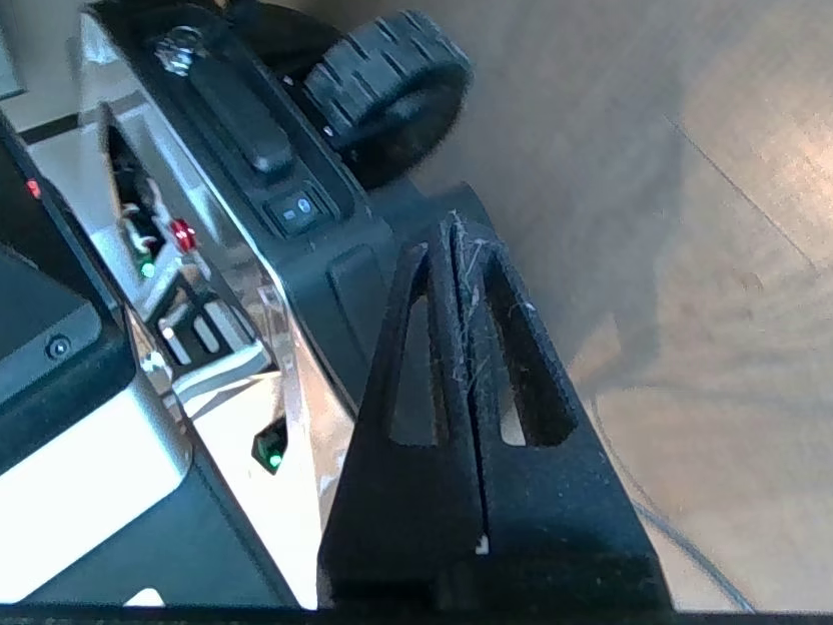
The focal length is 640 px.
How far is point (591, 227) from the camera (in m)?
0.477
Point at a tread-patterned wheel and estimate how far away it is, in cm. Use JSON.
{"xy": [389, 77], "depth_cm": 43.9}
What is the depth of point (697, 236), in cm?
40.5
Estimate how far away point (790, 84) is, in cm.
32.3
